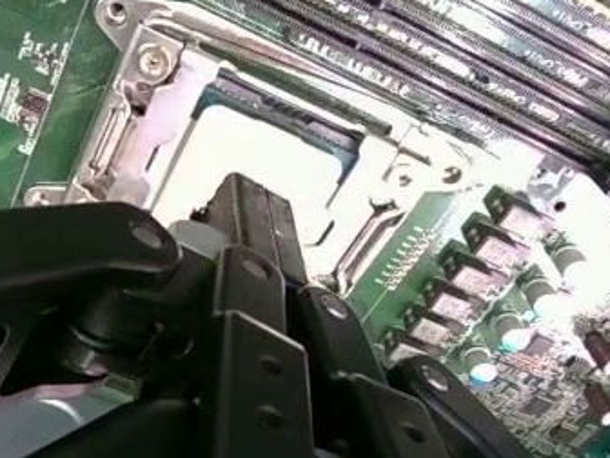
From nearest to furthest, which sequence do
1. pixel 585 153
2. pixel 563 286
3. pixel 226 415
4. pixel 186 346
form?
pixel 226 415 < pixel 186 346 < pixel 585 153 < pixel 563 286

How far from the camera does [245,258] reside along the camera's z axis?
0.12 m

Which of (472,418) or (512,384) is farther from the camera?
(512,384)

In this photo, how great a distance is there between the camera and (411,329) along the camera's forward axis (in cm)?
21.7

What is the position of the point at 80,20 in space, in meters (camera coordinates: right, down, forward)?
(-0.053, -0.050, 0.168)

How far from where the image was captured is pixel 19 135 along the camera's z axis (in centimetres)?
18.1

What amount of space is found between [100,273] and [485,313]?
0.15m

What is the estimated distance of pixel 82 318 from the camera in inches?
4.13

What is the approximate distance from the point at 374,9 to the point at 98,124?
71 millimetres

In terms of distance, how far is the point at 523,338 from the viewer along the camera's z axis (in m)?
0.22

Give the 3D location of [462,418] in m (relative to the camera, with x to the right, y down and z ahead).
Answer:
(0.025, 0.031, 0.119)

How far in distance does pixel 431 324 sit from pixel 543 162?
0.05 m

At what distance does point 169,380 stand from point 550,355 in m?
0.16

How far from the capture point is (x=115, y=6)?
168 mm

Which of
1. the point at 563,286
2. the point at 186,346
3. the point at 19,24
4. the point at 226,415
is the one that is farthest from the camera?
the point at 563,286

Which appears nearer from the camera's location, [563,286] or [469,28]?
[469,28]

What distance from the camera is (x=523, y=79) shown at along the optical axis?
18.4 centimetres

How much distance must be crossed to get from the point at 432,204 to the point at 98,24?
0.10 m

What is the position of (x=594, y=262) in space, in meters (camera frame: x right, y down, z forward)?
(0.081, 0.010, 0.217)

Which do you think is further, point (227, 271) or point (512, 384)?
point (512, 384)

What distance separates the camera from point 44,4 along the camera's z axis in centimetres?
16.5

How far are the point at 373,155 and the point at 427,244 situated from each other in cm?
3.6

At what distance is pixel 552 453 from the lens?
260 mm
